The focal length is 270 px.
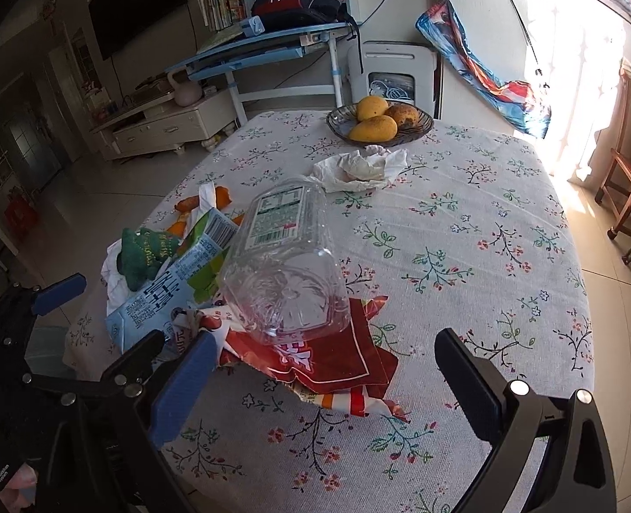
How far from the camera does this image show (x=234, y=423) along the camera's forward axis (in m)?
0.142

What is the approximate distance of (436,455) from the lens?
4.27 inches

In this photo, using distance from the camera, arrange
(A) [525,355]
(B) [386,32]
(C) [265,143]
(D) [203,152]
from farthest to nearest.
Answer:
(D) [203,152], (B) [386,32], (C) [265,143], (A) [525,355]

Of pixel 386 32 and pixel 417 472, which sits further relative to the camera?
pixel 386 32

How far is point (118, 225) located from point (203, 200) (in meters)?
1.327

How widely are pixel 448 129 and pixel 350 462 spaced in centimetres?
40.7

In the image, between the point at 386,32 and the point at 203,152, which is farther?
the point at 203,152

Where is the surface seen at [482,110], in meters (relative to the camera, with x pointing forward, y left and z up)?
(0.799, -0.662, 0.591)

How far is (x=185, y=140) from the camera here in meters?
1.360

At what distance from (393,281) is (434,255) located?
43 millimetres

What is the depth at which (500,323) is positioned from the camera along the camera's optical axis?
0.150m

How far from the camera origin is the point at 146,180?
1.381m

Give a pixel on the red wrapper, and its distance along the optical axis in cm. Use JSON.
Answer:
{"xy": [338, 359], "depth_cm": 13.3}

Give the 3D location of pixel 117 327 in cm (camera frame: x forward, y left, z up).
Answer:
(14.0, 13.5, -4.7)

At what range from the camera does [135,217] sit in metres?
1.144

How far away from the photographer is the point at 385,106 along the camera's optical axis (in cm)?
34.1

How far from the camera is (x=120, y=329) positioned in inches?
5.51

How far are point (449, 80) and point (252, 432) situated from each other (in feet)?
3.847
